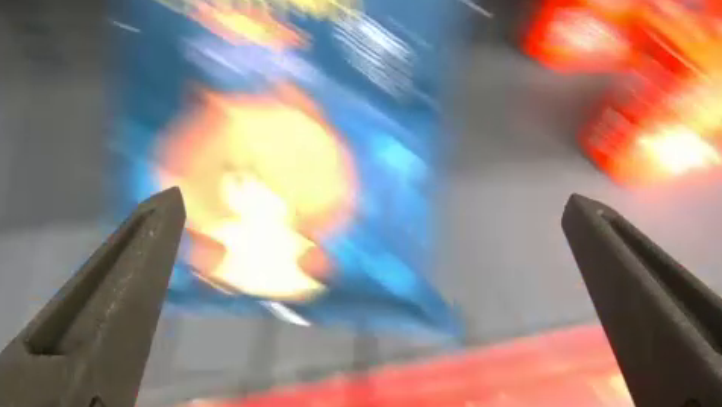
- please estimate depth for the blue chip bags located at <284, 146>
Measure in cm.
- Around 26 centimetres
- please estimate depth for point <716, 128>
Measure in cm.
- Around 40 centimetres
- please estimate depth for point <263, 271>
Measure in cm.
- Around 27 centimetres
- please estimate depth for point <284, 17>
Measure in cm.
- Around 26 centimetres
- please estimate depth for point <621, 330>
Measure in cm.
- Around 10 centimetres
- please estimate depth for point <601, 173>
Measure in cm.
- Around 42 centimetres
